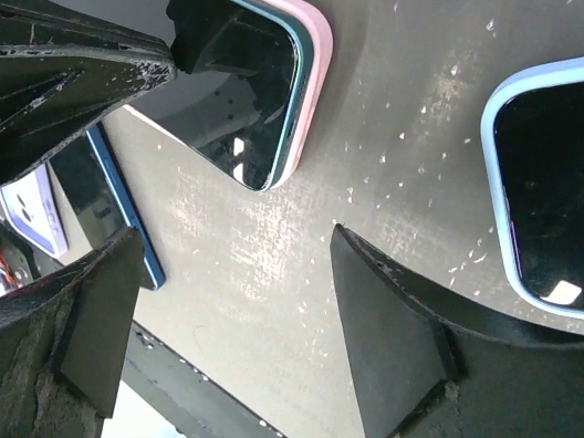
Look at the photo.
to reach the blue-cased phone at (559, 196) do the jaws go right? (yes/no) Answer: Yes
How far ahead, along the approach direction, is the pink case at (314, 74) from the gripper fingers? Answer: 3.5 centimetres
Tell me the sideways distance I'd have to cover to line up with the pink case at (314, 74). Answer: 2.5 centimetres right
